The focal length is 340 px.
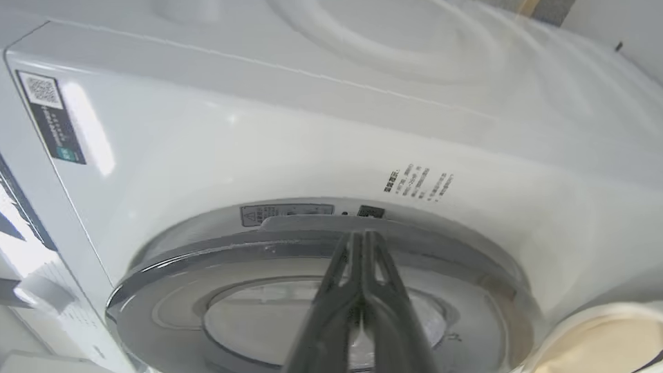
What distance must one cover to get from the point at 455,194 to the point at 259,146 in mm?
163

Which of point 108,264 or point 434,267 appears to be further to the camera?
point 108,264

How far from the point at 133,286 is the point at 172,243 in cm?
4.9

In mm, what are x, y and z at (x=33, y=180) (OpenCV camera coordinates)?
(-253, -5, 310)

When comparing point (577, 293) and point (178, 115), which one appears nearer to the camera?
point (178, 115)

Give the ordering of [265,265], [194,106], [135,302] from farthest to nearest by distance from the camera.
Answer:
[135,302]
[265,265]
[194,106]

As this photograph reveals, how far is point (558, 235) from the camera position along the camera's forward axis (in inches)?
11.71

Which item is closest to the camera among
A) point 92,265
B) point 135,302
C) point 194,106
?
point 194,106

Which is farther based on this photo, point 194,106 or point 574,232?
point 574,232

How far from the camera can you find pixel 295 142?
0.870 ft

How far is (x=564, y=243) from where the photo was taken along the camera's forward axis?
0.995 ft

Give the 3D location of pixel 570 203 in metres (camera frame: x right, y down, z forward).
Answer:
(0.207, 0.014, 0.277)

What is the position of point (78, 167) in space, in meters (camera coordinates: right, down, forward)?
(-0.204, -0.015, 0.296)

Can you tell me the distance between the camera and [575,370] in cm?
39.5

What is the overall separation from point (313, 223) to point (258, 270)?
0.208 feet

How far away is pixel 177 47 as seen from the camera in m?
0.28

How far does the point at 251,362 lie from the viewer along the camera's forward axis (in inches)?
20.23

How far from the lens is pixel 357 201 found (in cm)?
29.3

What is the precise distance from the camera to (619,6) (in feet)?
2.33

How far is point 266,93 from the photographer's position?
26.4 cm

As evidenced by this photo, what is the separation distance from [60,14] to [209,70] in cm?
13.8

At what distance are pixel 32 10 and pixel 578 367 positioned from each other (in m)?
0.67
